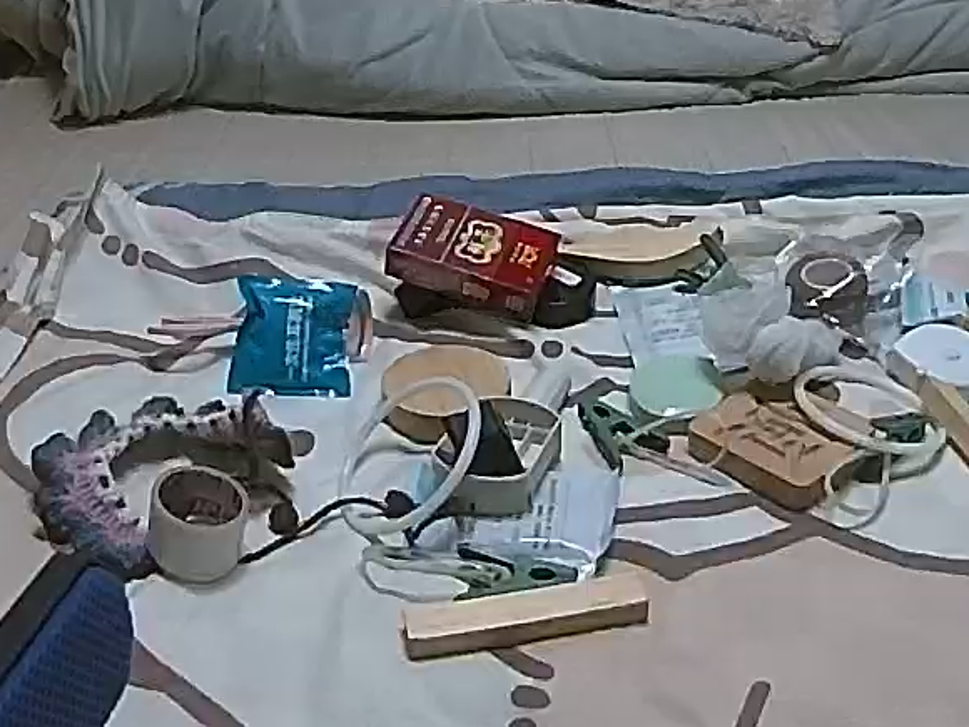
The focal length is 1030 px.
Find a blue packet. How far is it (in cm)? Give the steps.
Location: (293, 343)
Endpoints: (238, 333), (358, 339)
Size in pixels = √((358 - 238)² + (339 - 333)²) = 120 px
Actual size ≈ 6.6 cm
Distance from the camera = focal length × actual size / size in pixels = 1030 × 6.6 / 120 = 56.6 cm
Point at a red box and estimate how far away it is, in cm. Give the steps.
Location: (470, 253)
Endpoints: (394, 232), (547, 276)
Size in pixels = √((547 - 394)² + (276 - 232)²) = 159 px
Actual size ≈ 9.0 cm
Distance from the camera = focal length × actual size / size in pixels = 1030 × 9.0 / 159 = 58.3 cm
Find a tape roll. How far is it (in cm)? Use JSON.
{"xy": [201, 510], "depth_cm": 43.9}
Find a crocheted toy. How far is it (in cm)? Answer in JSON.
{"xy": [79, 495], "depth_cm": 41.5}
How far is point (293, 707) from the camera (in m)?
0.354
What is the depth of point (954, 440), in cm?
47.8
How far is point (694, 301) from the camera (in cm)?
58.9
